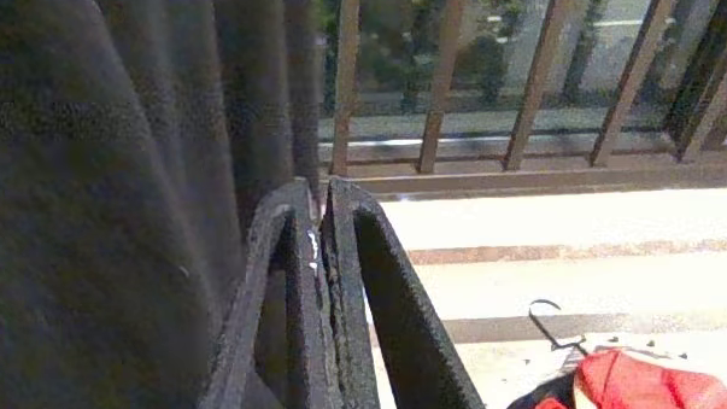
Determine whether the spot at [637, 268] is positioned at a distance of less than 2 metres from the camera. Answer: Yes
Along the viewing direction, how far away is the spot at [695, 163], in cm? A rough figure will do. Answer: 122
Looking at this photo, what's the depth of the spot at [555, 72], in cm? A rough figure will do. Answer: 112
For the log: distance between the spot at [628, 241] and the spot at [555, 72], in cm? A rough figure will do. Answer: 26
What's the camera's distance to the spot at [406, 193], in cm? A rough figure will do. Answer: 117
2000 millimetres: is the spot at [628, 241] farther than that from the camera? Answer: No
